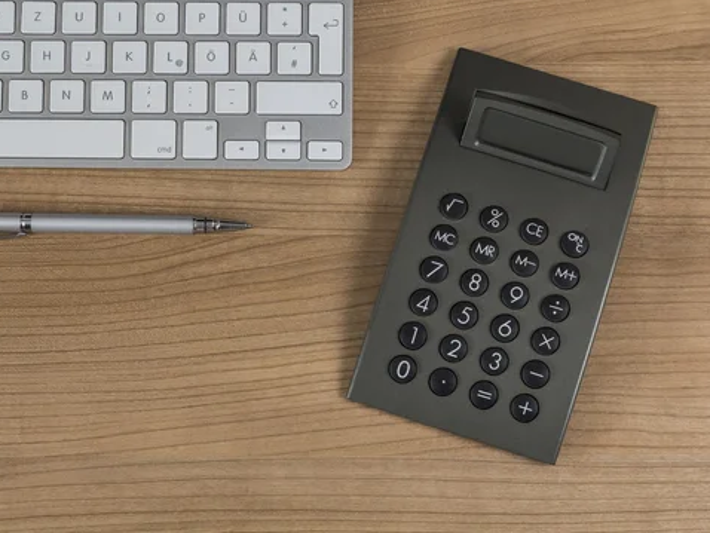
Q1. Please verify whether the lens is less than 2000 millimetres from point (296, 388). (Y/N)
A1. Y

Q2. Please report the distance between the lens and the pen barrel. Tell me briefly.
A2. Depth: 623 millimetres.

Q3. What depth would a depth sensor at the camera report for the spacebar key at (24, 138)? Tell me briefly.
A3. That's 628 millimetres.

Q4. Guess how far the black calculator is from the lens. Tell me briefly.
A4. 615 millimetres, roughly.

Q5. Work out how far point (427, 265) is from the camera's viewpoint. Tell me briefly.
A5. It's roughly 617 millimetres from the lens.

Q6. i need the depth for the shift key at (299, 98)
Tell me briefly.
A6. 628 millimetres from the camera.

